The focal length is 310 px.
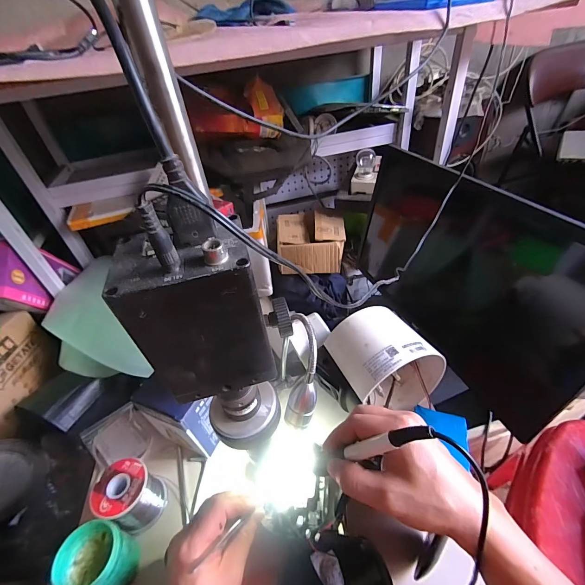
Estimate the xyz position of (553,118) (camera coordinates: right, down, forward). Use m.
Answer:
(1.270, -0.844, 1.524)

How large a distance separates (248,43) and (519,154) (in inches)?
59.17

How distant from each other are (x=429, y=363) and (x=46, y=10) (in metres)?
1.338

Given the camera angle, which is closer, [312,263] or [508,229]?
[312,263]

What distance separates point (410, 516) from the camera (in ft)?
0.765

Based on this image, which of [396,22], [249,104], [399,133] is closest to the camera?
[396,22]

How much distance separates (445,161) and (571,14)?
1.198ft

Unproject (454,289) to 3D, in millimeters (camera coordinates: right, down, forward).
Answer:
(598, -13, 1156)

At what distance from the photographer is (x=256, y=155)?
3.078ft

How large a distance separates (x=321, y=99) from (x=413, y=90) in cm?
44.9

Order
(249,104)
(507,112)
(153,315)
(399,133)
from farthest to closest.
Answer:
(507,112), (399,133), (249,104), (153,315)

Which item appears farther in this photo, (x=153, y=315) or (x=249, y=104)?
(x=249, y=104)

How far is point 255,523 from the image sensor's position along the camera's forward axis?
13.05 inches

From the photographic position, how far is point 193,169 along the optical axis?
0.849 feet

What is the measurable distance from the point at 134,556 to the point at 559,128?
2194 mm

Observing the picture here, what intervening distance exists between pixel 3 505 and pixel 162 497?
1.646 ft

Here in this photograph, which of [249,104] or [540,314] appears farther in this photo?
[249,104]

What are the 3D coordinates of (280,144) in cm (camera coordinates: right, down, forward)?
(-3.4, -42.8, 90.6)

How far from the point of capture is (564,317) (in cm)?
53.8

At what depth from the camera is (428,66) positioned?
109.7 cm

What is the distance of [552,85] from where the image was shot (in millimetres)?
1362

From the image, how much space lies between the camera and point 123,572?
1.088 feet

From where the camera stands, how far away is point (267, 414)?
24.8 cm
